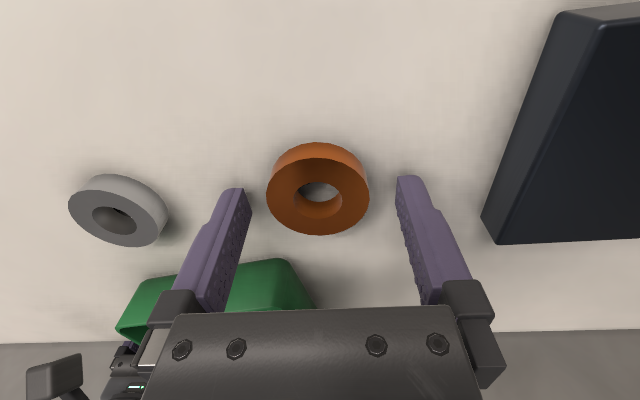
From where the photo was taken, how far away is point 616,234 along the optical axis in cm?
12.2

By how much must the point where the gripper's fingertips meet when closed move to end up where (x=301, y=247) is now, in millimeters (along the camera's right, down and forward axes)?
(-11, 30, 34)

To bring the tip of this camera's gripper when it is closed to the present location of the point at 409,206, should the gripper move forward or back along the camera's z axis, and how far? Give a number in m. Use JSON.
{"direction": "back", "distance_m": 0.024}

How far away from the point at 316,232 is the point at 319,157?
0.043 metres

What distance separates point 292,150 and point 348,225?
45 millimetres

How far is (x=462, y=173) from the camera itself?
127 mm

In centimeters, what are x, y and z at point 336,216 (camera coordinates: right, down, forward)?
(0.8, 0.8, 13.0)

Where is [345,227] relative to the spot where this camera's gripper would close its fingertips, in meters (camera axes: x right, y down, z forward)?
(0.012, 0.016, 0.004)

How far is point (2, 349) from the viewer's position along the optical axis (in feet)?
7.140

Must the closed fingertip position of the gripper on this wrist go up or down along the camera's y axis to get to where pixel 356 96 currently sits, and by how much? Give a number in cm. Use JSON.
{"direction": "up", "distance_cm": 3.7}

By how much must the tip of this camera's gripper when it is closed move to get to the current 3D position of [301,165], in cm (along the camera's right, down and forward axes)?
(-0.8, -1.2, -1.9)

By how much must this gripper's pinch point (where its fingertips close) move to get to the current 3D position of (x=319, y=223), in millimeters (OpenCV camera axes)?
(0, 13, 3)

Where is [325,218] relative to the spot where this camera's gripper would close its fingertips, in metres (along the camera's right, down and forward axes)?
(0.002, 0.011, 0.000)

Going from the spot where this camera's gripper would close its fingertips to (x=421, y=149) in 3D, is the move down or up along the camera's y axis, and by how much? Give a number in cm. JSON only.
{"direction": "up", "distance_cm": 1.9}

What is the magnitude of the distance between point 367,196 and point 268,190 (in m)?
0.043

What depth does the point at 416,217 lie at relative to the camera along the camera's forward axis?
0.102 metres

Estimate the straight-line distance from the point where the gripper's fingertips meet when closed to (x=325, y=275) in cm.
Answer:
7.4

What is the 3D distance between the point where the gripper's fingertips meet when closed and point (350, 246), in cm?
4.7

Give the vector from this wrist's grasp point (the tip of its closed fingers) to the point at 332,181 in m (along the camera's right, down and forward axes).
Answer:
(0.005, -0.005, -0.014)

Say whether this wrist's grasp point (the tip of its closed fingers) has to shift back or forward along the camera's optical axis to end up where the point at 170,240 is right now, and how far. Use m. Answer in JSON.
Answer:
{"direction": "forward", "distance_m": 0.033}
